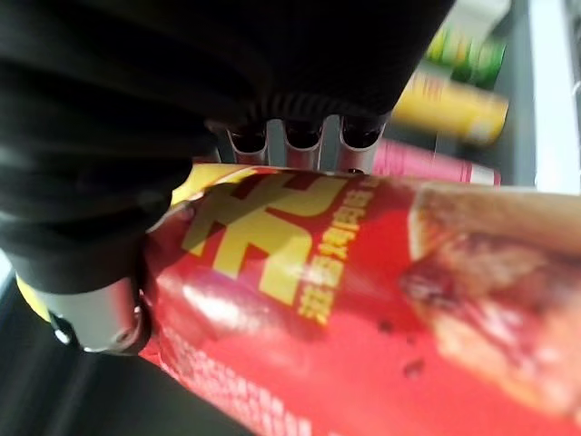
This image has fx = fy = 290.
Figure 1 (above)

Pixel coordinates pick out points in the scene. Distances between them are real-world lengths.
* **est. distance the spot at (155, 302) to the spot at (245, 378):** 3.5 centimetres
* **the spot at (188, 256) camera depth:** 8.2 centimetres
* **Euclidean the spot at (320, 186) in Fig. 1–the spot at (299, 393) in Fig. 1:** 5.5 centimetres
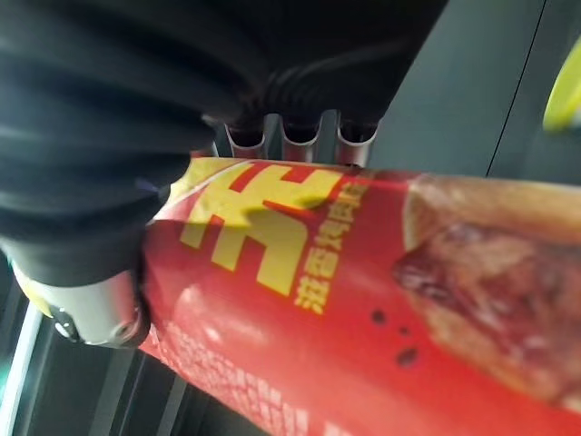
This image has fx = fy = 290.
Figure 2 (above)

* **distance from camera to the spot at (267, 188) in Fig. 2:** 8.2 centimetres
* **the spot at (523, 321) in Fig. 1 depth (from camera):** 5.1 centimetres
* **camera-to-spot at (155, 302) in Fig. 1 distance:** 8.6 centimetres
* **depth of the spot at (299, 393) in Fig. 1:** 6.6 centimetres
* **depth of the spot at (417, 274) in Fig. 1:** 6.2 centimetres
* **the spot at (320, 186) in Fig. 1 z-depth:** 8.5 centimetres
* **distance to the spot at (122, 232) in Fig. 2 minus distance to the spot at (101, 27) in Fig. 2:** 2.6 centimetres
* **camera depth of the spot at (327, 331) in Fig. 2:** 6.2 centimetres
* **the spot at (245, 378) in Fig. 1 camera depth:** 7.3 centimetres
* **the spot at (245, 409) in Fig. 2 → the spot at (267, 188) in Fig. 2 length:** 6.0 centimetres
